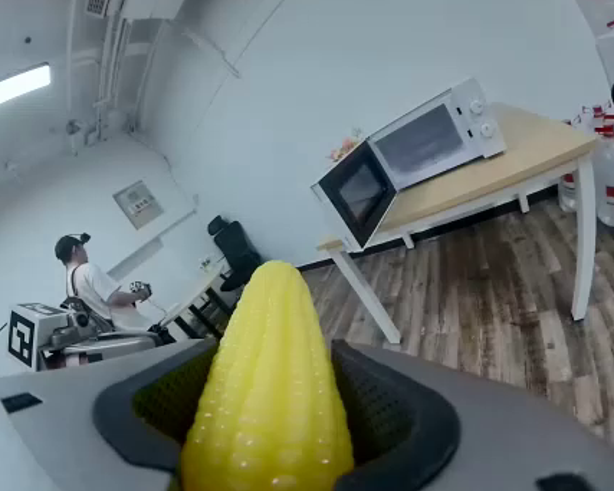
Estimate the distance that separates point x=430, y=227 and the open microwave at x=424, y=139. (in meters) Answer: 1.17
Checking: how far is the open microwave at x=424, y=139 from my camera right now? (in meters) Answer: 0.69
Roughly how much farther back than point x=381, y=59 is point x=143, y=270? (in meters) Answer: 0.99
From the camera, how far is point x=410, y=315? (in meters) Answer: 1.26
Give me the direct distance from point x=196, y=263 to point x=204, y=356. (in meters) Answer: 2.90
What distance is point x=156, y=48 from the camera at? (in meters) Answer: 1.46
